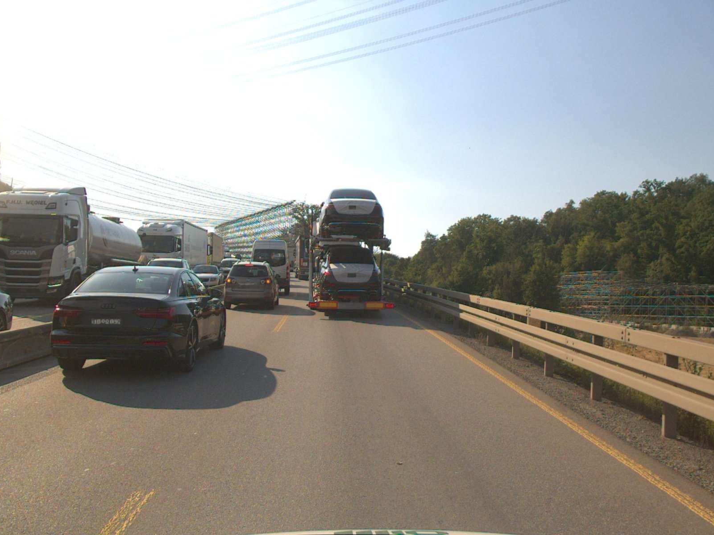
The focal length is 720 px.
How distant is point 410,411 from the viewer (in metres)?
7.75

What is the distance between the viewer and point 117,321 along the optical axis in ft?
30.1

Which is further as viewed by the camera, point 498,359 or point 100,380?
point 498,359

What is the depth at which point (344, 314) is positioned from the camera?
21787 millimetres

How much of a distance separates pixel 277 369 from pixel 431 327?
8280 millimetres

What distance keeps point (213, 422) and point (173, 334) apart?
8.83 ft

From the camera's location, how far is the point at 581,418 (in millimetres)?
7342

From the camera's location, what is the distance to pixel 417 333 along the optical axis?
650 inches

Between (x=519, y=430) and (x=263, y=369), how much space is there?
4.77 meters

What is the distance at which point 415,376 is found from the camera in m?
10.3

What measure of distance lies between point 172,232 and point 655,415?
38149 mm

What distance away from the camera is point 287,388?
9.18m

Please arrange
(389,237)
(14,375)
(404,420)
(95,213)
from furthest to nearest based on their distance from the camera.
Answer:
(95,213), (389,237), (14,375), (404,420)

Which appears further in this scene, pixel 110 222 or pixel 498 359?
pixel 110 222

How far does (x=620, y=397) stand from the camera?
931 cm

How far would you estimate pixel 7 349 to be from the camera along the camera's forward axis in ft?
33.9

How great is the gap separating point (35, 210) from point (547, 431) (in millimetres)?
20490

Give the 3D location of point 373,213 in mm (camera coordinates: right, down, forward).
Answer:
(476, -1468, 20435)

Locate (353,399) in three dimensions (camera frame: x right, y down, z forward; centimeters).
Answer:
(-4, 146, 835)

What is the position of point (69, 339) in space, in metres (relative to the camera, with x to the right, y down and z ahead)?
(-3.66, 0.88, 9.15)

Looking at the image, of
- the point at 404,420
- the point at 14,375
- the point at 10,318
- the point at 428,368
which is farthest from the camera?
the point at 10,318

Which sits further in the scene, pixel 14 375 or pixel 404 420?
pixel 14 375

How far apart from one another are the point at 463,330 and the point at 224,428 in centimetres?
1175
